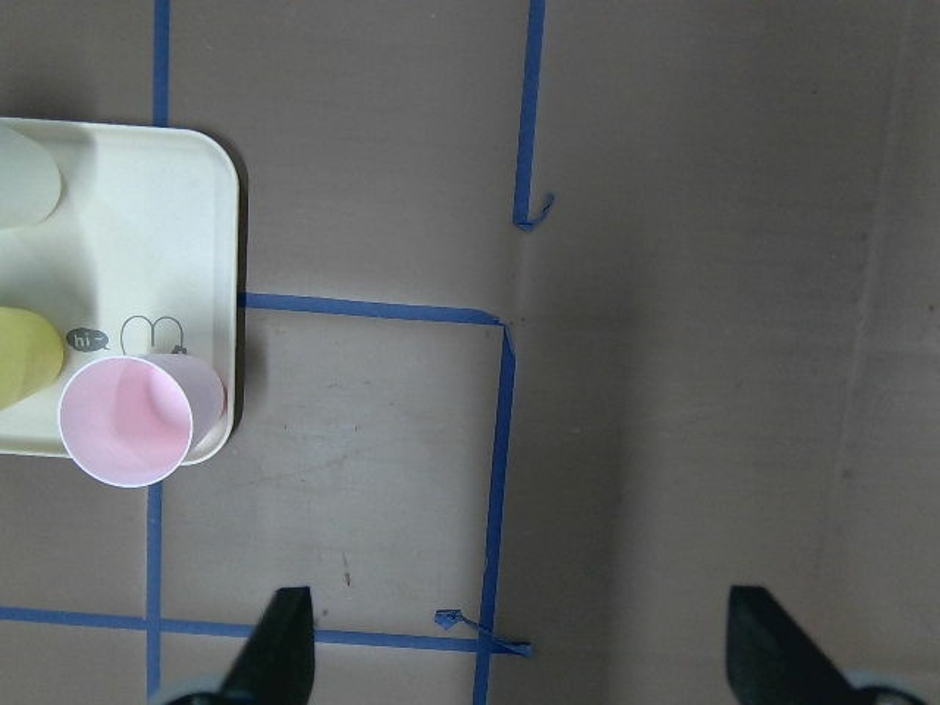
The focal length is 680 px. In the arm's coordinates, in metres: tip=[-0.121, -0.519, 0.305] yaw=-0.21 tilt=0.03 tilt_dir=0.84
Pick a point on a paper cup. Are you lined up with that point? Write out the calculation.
Paper cup: pixel (132, 411)
Where the gripper would land: (488, 399)
Gap right in the image ≈ -0.232 m
Gap up in the image ≈ 0.002 m
Image right, in the arm's axes = (cos(yaw), sin(yaw)) = (cos(-0.21), sin(-0.21)) = (0.978, -0.208)
Image up, in the arm's axes = (-sin(yaw), cos(yaw)) = (0.208, 0.978)
Move = gap right × image right + gap up × image up = -0.232 × (0.978, -0.208) + 0.002 × (0.208, 0.978) = (-0.226, 0.050) m
New position = tip + move = (-0.121, -0.519) + (-0.226, 0.050) = (-0.347, -0.469) m
Length of the move = √((-0.226)² + 0.050²) = 0.231 m
Lined up (within 0.02 m)? 0.231 ≥ 0.02, so no
